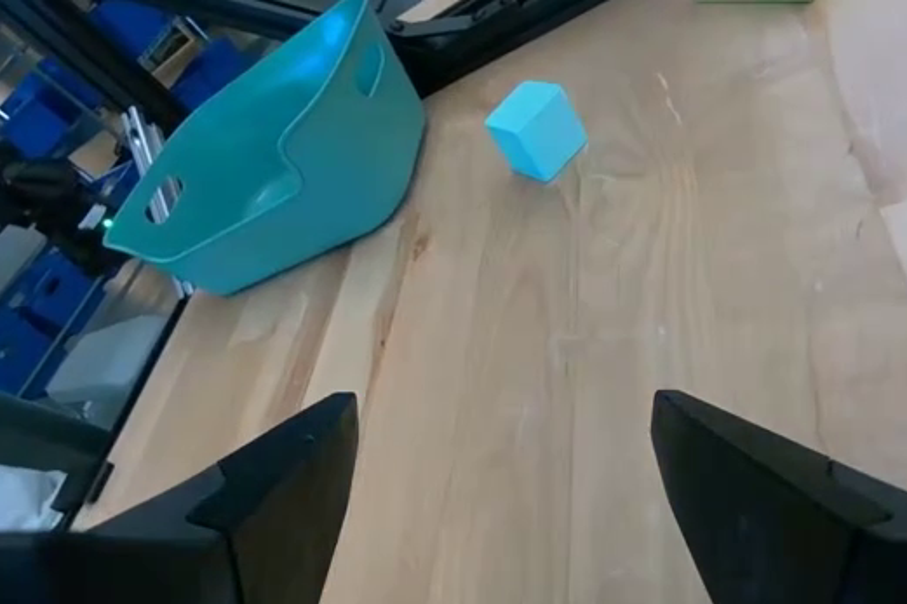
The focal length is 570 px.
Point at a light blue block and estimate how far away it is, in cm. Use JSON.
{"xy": [537, 129], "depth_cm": 24.3}
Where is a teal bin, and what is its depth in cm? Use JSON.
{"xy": [288, 157], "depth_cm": 26.9}
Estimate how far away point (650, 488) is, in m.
0.154
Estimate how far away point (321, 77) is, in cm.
38.3
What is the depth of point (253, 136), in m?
0.426
